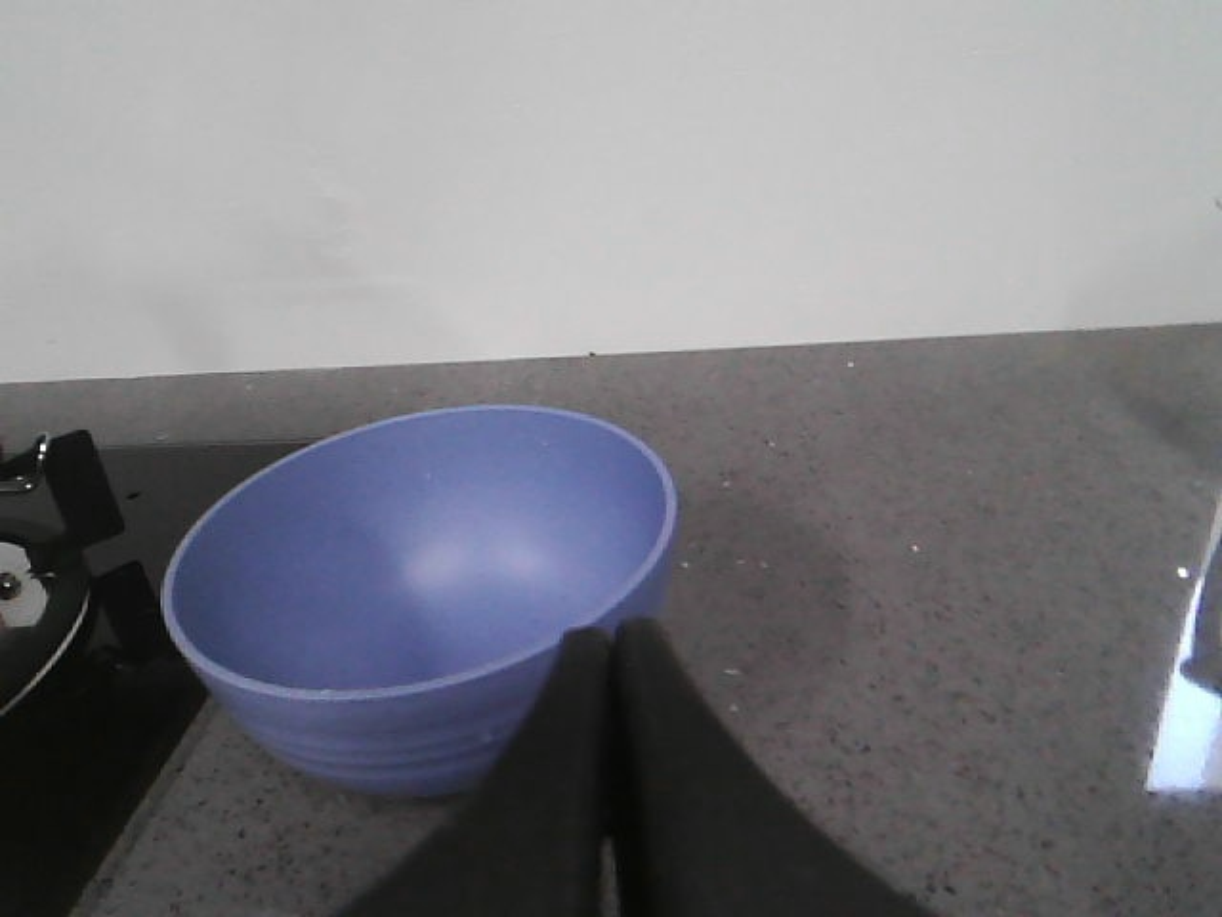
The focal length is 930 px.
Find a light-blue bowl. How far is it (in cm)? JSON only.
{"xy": [375, 600], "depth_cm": 33.2}
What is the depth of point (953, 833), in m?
0.255
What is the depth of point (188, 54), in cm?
50.2
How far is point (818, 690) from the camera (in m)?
0.305
